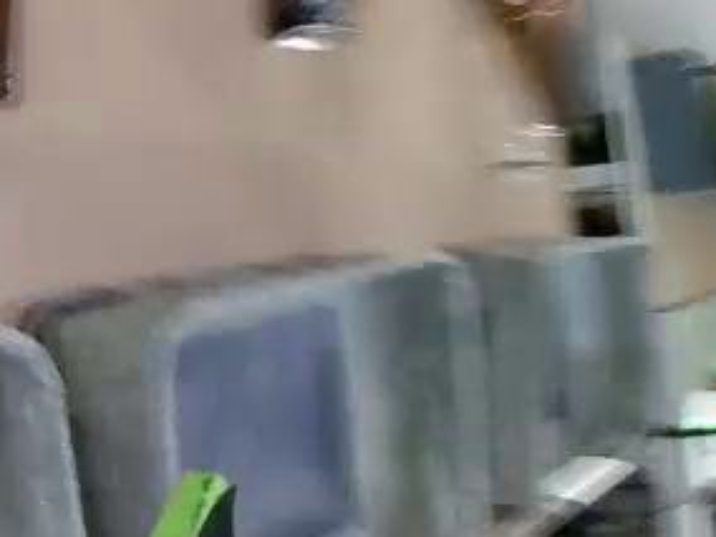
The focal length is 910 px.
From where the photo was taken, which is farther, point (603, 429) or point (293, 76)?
point (603, 429)

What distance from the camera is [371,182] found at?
0.716 meters

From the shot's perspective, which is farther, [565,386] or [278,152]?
[565,386]

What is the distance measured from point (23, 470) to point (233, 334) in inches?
9.17

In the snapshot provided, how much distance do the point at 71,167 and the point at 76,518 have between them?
212 millimetres

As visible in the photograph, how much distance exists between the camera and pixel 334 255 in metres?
0.668

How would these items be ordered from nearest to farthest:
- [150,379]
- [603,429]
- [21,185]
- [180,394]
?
1. [150,379]
2. [21,185]
3. [180,394]
4. [603,429]

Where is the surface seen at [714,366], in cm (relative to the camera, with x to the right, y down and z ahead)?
(87.5, 24.3, 212.5)

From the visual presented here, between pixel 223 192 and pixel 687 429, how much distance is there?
58.81 inches

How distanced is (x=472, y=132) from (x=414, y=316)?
0.980ft

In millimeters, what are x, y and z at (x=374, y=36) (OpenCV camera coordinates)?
(12, -191, 738)

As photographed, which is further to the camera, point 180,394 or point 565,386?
point 565,386

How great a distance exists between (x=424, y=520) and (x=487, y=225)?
331 mm

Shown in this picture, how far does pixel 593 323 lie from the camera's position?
0.951m

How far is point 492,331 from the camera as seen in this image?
72.8 cm

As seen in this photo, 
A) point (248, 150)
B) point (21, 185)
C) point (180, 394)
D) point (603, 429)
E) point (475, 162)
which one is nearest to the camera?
point (21, 185)

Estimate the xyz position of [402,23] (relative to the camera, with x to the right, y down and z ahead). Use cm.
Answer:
(3.7, -21.4, 78.0)

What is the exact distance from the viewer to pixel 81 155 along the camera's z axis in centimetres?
48.9

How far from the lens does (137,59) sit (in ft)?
1.731

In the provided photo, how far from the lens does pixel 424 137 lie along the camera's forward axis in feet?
2.595

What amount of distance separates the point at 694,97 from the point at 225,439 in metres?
1.556

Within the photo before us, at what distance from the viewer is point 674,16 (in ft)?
11.437

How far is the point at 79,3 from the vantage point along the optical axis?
1.618 feet
